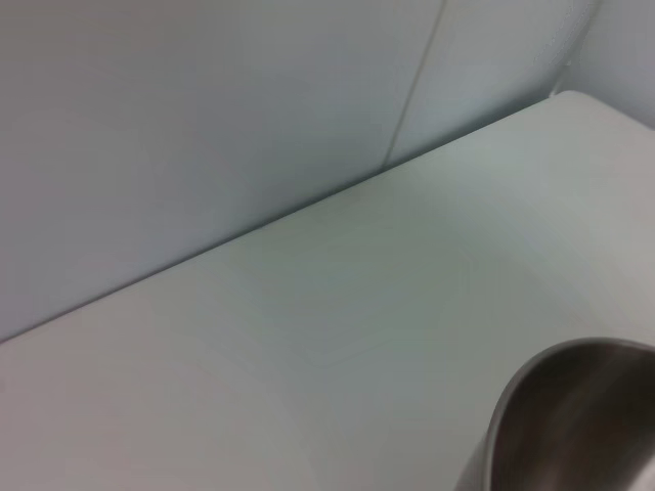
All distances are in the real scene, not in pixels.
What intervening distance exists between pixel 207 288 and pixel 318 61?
0.153 metres

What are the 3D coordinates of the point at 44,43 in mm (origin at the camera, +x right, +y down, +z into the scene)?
(-105, -78, 240)

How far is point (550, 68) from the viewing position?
72.8 centimetres

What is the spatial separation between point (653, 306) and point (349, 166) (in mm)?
253

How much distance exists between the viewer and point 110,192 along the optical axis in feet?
1.026

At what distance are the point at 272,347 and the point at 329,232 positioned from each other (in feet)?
0.386

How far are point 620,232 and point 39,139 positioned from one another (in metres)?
0.468

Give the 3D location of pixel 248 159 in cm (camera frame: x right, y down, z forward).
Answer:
(-4.4, -5.5, 38.1)

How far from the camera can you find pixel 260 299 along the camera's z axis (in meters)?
0.384

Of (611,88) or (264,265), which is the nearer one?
(264,265)

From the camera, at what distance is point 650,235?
54.9cm

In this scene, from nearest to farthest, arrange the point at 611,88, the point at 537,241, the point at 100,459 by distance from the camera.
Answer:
the point at 100,459 < the point at 537,241 < the point at 611,88

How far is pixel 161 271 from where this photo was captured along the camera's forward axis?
38.7 centimetres

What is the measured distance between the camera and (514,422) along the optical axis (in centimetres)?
28.6

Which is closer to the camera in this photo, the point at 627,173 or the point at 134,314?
the point at 134,314

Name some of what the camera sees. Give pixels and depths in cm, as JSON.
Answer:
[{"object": "pale panelled wall", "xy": [206, 123], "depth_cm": 33.3}]

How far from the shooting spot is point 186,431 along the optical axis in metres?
0.308

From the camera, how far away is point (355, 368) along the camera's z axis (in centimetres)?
36.2
